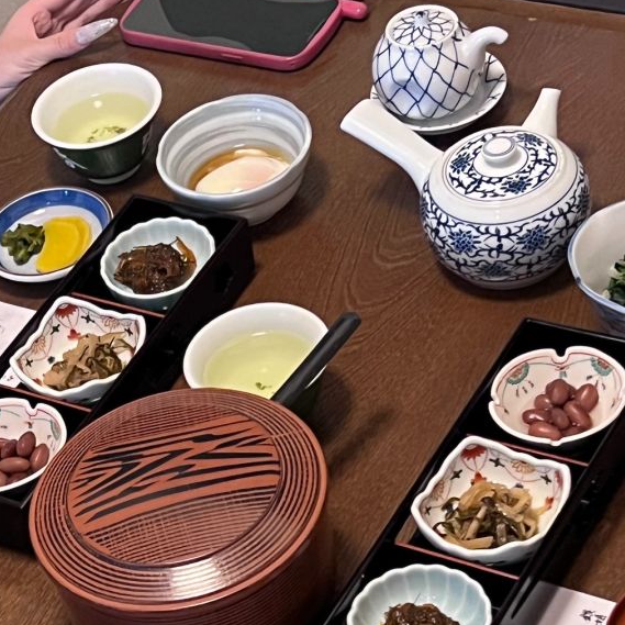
(1) What depth does the camera see the smartphone at?
Solution: 1.63 m
(2) What depth does the camera see the white and blue porcelain teapot located at (490, 191) at?
Solution: 1.36 m
(3) What depth does the camera see the lid of rice container located at (178, 501) at?
Solution: 1.24 m
(4) What depth does the camera see the spot at (544, 343) at?
Solution: 1.31 m
